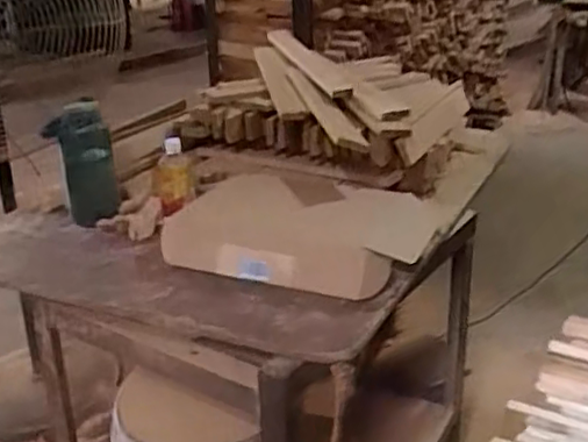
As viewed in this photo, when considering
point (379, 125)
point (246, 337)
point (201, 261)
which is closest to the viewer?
point (246, 337)

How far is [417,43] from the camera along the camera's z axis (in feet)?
9.26

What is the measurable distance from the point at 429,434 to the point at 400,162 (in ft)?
2.03

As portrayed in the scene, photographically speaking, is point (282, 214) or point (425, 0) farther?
point (425, 0)

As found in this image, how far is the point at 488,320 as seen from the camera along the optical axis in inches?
101.04

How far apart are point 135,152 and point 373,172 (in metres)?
0.62

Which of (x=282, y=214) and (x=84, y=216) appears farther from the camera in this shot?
(x=84, y=216)

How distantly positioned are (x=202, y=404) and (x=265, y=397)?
0.12 metres

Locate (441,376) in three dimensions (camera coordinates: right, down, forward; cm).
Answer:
(39.9, 42.0, 197.5)

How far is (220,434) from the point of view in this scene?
3.995ft

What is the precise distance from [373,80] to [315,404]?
81.1cm

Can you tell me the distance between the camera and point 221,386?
1.21 metres

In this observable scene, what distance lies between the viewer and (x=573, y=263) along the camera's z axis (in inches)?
97.81

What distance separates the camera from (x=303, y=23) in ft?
7.94

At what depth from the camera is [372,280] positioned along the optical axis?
1.18 metres

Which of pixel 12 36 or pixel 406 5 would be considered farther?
pixel 406 5

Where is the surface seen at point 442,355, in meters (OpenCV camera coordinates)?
(0.413, 0.372, 2.023)

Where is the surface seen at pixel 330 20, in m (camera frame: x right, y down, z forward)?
(0.123, -0.671, 2.398)

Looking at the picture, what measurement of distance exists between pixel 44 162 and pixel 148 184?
449 mm

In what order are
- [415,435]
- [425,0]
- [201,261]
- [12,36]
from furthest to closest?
1. [425,0]
2. [12,36]
3. [415,435]
4. [201,261]

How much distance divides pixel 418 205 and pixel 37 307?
2.551ft

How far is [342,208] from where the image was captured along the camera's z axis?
1374 millimetres

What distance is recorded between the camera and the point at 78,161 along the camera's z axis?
1.52 m
